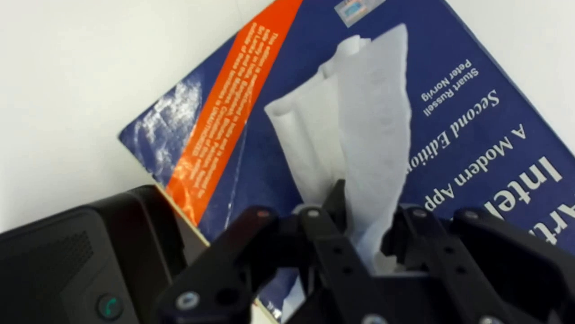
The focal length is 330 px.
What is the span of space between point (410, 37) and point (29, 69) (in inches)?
9.74

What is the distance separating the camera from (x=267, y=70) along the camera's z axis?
17.7 cm

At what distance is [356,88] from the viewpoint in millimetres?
138

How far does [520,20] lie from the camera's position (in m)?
0.22

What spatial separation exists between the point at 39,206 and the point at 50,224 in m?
0.10

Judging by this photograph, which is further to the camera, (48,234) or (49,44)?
(49,44)

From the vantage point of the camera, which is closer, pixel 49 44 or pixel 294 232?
pixel 294 232

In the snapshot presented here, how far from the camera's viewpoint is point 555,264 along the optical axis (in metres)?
0.10

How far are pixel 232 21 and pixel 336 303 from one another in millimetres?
200

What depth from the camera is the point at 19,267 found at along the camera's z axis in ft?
0.49

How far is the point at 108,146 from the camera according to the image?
22.4cm

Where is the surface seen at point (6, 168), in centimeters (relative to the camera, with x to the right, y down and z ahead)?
(-19.6, 0.3, 22.8)

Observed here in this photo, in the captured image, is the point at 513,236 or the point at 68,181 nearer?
the point at 513,236

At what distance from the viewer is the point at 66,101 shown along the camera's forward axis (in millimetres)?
225

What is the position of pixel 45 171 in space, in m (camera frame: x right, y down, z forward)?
(-0.168, 0.005, 0.226)

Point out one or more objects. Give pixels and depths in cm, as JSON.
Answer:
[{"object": "crumpled white napkin", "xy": [375, 113], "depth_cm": 13.5}]

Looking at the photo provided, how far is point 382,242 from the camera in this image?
0.14 m

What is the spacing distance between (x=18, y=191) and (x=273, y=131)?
0.620 feet
